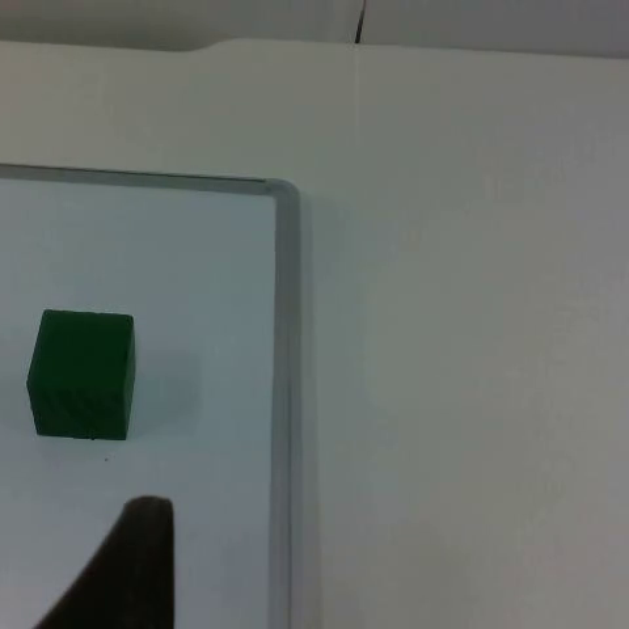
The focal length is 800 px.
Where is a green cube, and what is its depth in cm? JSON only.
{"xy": [83, 372], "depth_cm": 39.7}
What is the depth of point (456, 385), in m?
0.466
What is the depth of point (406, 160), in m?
0.606
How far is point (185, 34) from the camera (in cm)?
74.1
